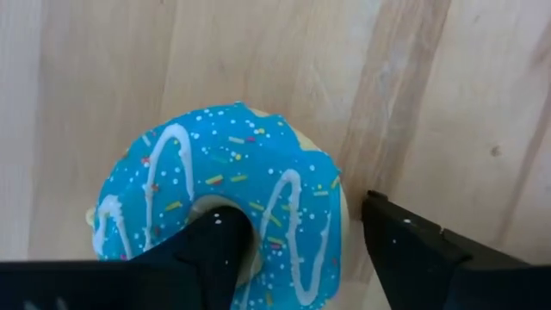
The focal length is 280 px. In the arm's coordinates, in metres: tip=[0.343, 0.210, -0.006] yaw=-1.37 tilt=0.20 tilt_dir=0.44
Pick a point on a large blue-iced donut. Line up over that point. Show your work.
Large blue-iced donut: pixel (223, 189)
Spot straight below the gripper: (303, 202)
Error right in the image ≈ -0.024 m
Error up in the image ≈ 0.014 m
Image right, in the arm's axes = (cos(yaw), sin(yaw)) = (cos(-1.37), sin(-1.37)) = (0.199, -0.980)
Image up, in the arm's axes = (-sin(yaw), cos(yaw)) = (0.980, 0.199)
Move = error right × image right + error up × image up = -0.024 × (0.199, -0.980) + 0.014 × (0.980, 0.199) = (0.009, 0.026) m
Goal = tip + move = (0.343, 0.210) + (0.009, 0.026) = (0.352, 0.236) m
Distance to move = √(0.009² + 0.026²) = 0.028 m
Lined up to begin with (within 0.02 m)? 0.028 ≥ 0.02, so no
